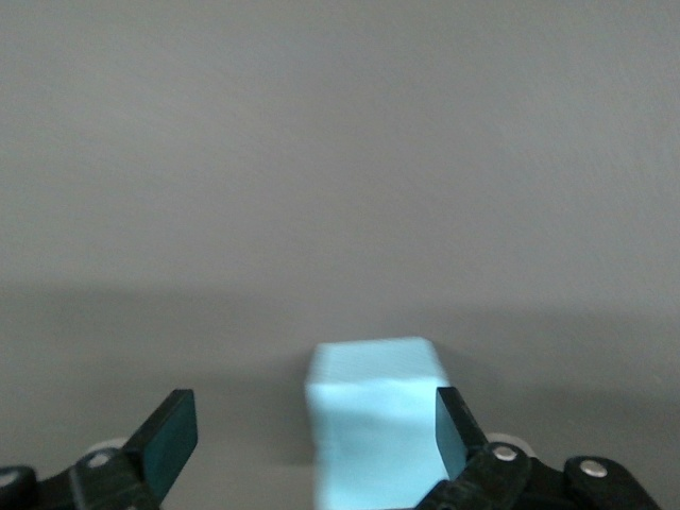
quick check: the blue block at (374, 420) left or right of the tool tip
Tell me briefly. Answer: Right, I think.
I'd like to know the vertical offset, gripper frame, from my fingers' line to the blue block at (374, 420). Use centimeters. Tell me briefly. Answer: Looks like 2.0 cm down.
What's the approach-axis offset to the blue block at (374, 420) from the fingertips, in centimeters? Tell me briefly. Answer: Around 3.7 cm to go.
